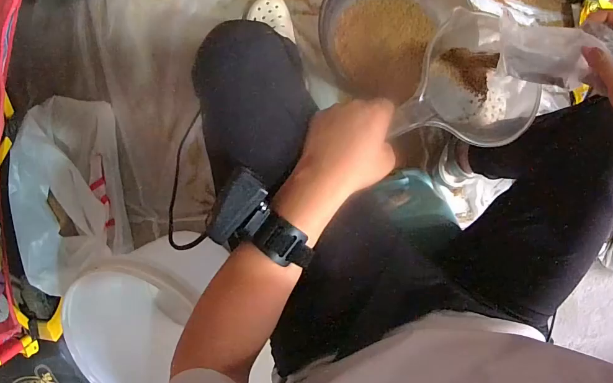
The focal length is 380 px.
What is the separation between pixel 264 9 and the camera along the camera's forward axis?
2.485ft

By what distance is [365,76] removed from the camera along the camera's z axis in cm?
82.2

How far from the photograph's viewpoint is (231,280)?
322 mm

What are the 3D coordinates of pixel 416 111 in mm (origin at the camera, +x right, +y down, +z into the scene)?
(122, -88, 403)

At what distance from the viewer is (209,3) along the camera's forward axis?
814 mm

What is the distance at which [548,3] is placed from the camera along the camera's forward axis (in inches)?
30.10

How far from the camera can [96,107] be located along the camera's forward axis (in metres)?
0.76

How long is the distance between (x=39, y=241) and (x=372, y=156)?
2.467 feet

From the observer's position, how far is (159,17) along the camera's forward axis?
82.5 centimetres

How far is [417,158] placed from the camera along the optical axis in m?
0.83

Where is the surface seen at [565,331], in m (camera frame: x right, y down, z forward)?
(0.746, 0.470, 0.903)

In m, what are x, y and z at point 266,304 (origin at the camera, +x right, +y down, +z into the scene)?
(-0.038, 0.102, 0.331)

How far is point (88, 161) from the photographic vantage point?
0.75 metres
